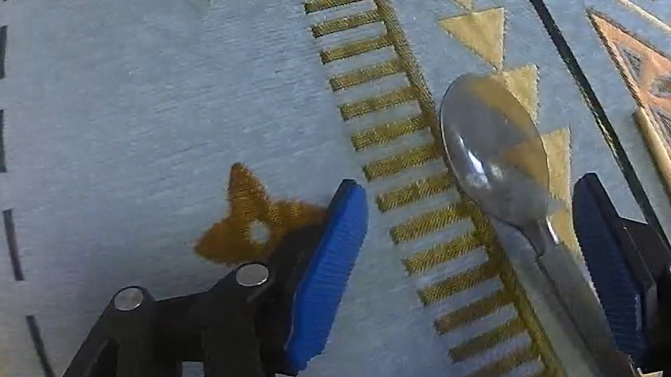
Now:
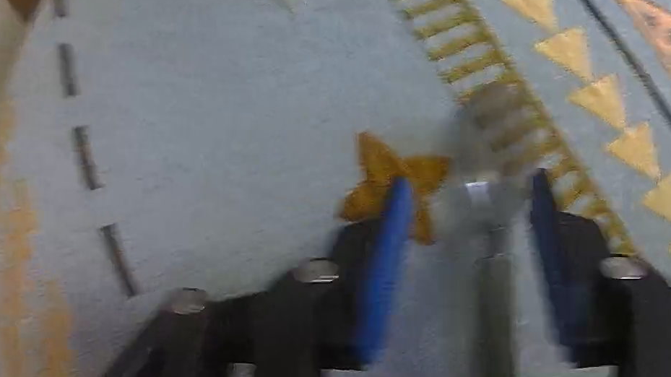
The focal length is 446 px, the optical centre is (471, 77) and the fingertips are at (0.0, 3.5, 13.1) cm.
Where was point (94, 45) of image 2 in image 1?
[24, 31]
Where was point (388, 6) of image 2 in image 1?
[298, 19]
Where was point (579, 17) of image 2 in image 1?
[537, 52]
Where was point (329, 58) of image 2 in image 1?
[223, 73]
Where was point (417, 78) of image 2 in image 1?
[311, 108]
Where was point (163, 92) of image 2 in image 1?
[67, 89]
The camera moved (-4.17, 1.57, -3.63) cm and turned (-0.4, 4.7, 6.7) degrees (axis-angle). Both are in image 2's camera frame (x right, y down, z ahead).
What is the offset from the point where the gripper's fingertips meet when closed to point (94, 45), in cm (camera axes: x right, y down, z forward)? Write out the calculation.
In image 1: (24, 31)
Lens distortion: too large to triangulate
Estimated depth ≈ 13.3 cm
Right of the camera ≈ -15.4 cm
Down from the camera ≈ -1.3 cm
From the fingertips = (right, down, depth) − fingertips = (-15.4, -1.3, 13.3) − (0.0, 3.5, 13.1) = (-15.4, -4.8, 0.2) cm
Between the fingers? no
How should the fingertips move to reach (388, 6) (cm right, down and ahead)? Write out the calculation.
In image 1: (298, 19)
Lens distortion: small
Corrected for the turn = (298, 19) rotated by (0.4, -4.7, -6.7) degrees = (248, 37)
Shift in x = 248 − 388 = -140 px
Pixels from centre = 248 − 471 = -223 px
Depth = (focal length × move right − pixels from centre × move ahead) ÷ shift = (446 × (-4.17) − (-223) × (-3.63)) ÷ (-140) = (-1859.82 − 809.49) ÷ (-140) = -2669.31 ÷ (-140) = 19.1 cm
Right of the camera ≈ -3.7 cm
Down from the camera ≈ -3.1 cm
From the fingertips = (right, down, depth) − fingertips = (-3.7, -3.1, 19.1) − (0.0, 3.5, 13.1) = (-3.7, -6.6, 6.0) cm
Between the fingers? no
